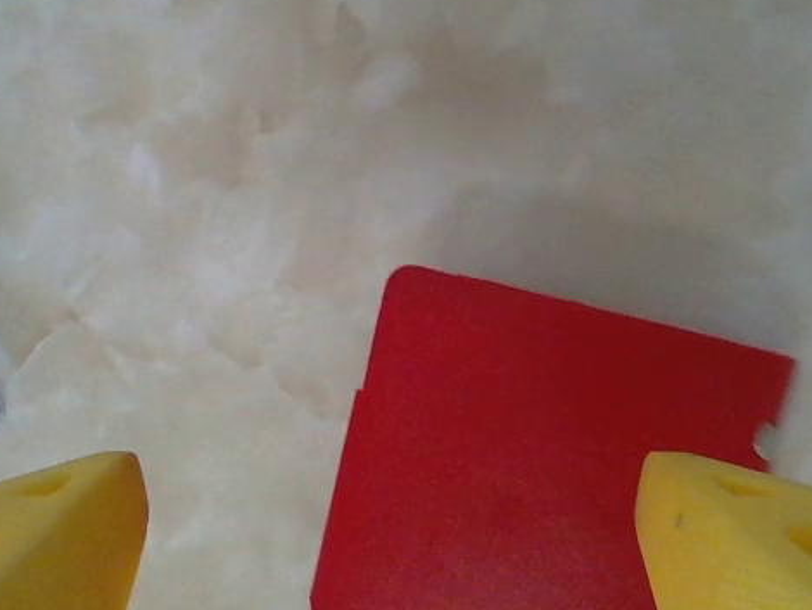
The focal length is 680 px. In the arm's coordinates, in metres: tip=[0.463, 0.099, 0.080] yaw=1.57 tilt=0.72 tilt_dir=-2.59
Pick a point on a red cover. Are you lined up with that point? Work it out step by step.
Red cover: pixel (513, 408)
Going straight down, the gripper lands at: (490, 437)
Gap right in the picture ≈ 0.005 m
Gap up in the picture ≈ 0.005 m
Picture right, in the arm's axes = (cos(yaw), sin(yaw)) = (cos(1.57), sin(1.57)) = (0.001, 1.000)
Picture up, in the arm's axes = (-sin(yaw), cos(yaw)) = (-1.000, 0.001)
Move = gap right * picture right + gap up * picture up = 0.005 * (0.001, 1.000) + 0.005 * (-1.000, 0.001) = (-0.005, 0.005) m
Goal = tip + move = (0.463, 0.099) + (-0.005, 0.005) = (0.458, 0.104) m
Distance to move = sqrt((-0.005)^2 + 0.005^2) = 0.007 m
Lined up (within 0.02 m)? 0.007 < 0.02, so yes
